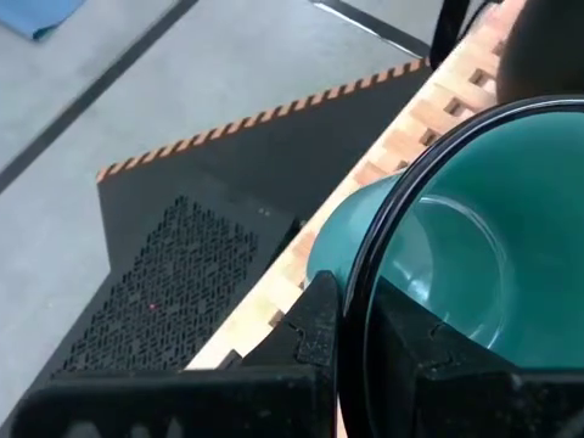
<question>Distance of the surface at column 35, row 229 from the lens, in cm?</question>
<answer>Looks like 117.9 centimeters.</answer>
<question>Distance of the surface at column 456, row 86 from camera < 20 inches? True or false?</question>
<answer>True.</answer>
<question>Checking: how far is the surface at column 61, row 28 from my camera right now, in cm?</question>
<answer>Depth: 152.7 centimeters.</answer>
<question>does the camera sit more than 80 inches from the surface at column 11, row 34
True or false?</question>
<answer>False.</answer>
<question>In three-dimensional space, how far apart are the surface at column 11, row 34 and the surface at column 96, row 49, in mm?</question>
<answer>roughly 383 millimeters</answer>
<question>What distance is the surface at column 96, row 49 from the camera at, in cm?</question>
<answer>Its depth is about 145.4 centimeters.</answer>
